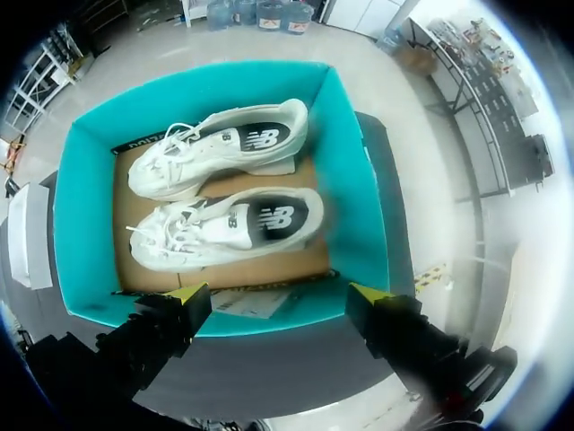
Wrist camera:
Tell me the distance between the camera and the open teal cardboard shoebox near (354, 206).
8.2 inches
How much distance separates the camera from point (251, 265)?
11.4 inches
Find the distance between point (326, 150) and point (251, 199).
5.1 inches
